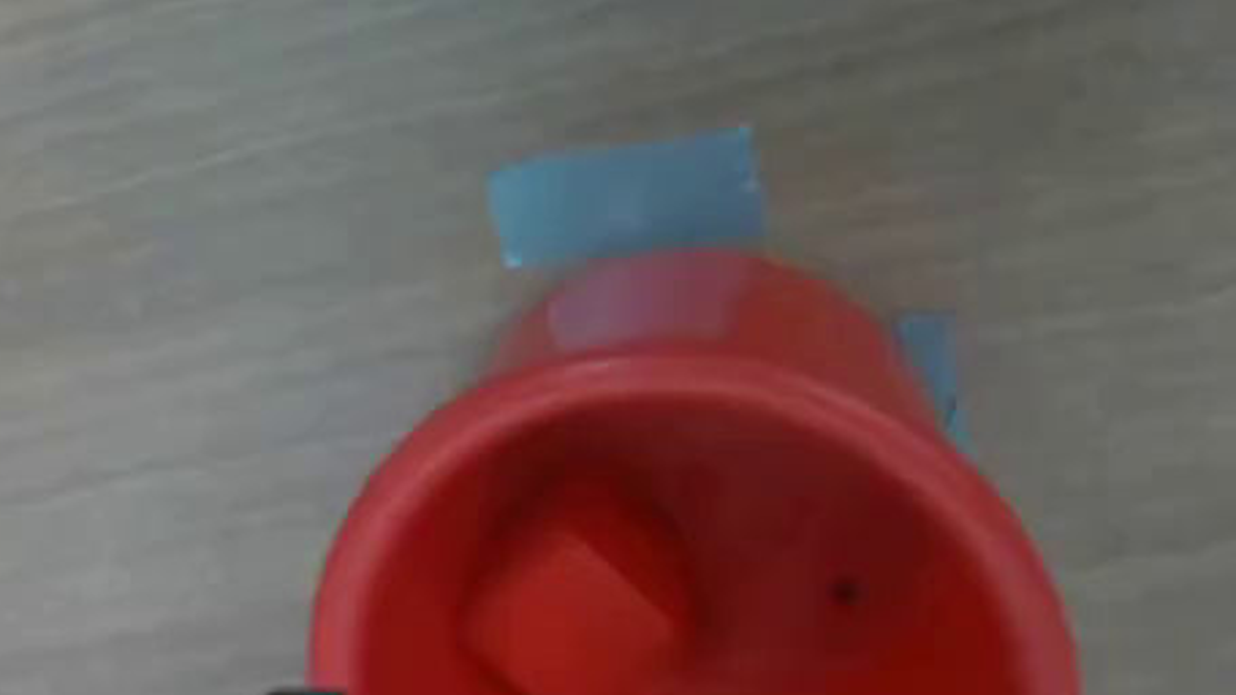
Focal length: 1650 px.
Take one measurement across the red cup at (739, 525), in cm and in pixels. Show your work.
Real span ≈ 8.1 cm
Edges: (346, 525), (1020, 525)
Apparent span = 1020 - 346 = 674 px
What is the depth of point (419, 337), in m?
0.281
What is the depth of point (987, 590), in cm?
19.8
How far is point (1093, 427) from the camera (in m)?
0.266
